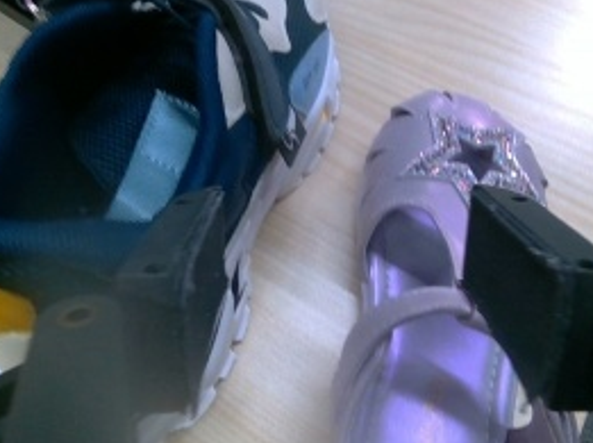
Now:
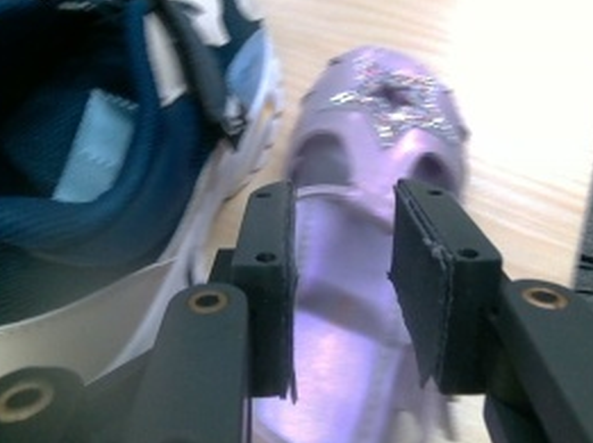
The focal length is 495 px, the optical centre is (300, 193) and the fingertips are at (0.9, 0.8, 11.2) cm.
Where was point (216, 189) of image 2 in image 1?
[268, 194]
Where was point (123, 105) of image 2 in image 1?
[186, 108]
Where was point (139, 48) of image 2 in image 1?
[208, 60]
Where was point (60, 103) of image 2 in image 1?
[126, 102]
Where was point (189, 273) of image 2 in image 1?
[236, 277]
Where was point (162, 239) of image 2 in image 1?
[215, 252]
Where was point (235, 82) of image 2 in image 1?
[295, 92]
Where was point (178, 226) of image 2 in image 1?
[231, 237]
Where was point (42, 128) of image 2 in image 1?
[108, 127]
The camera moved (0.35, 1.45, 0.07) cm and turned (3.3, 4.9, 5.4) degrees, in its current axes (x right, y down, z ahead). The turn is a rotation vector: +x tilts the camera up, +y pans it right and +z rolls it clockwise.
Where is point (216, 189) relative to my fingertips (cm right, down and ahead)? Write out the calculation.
Match in image 1: (268, 194)
Lens distortion: small
With the camera's turn undone = (268, 194) rotated by (-3.3, -4.9, -5.4) degrees = (227, 228)
Parallax in y = 228 - 189 = 39 px
Pixels from centre = 228 - 193 = 35 px
Depth = (focal length × move down - pixels from centre × move ahead) / parallax = (495 × 1.45 - 35 × 0.07) / 39 = (717.75 - 2.45) / 39 = 715.3 / 39 = 18.3 cm
Right of the camera = (x - centre x) × depth / focal length = (216 - 300) × 18.3 / 495 = -3.1 cm
Down from the camera = (y - centre y) × depth / focal length = (189 - 193) × 18.3 / 495 = -0.1 cm
Offset = (right, down, depth) - fingertips = (-3.1, -0.1, 18.3) - (0.9, 0.8, 11.2) = (-4.0, -0.9, 7.1) cm
Would closing now pinch that exact spot? no
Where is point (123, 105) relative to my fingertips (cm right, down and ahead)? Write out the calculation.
Match in image 1: (186, 108)
Lens distortion: small
With the camera's turn undone = (186, 108) rotated by (-3.3, -4.9, -5.4) degrees = (135, 149)
Parallax in y = 149 - 105 = 44 px
Pixels from centre = 149 - 193 = -44 px
Depth = (focal length × move down - pixels from centre × move ahead) / parallax = (495 × 1.45 - (-44) × 0.07) / 44 = (717.75 - (-3.08)) / 44 = 720.83 / 44 = 16.4 cm
Right of the camera = (x - centre x) × depth / focal length = (123 - 300) × 16.4 / 495 = -5.9 cm
Down from the camera = (y - centre y) × depth / focal length = (105 - 193) × 16.4 / 495 = -2.9 cm
Offset = (right, down, depth) - fingertips = (-5.9, -2.9, 16.4) - (0.9, 0.8, 11.2) = (-6.8, -3.7, 5.2) cm
Would closing now pinch that exact spot? no
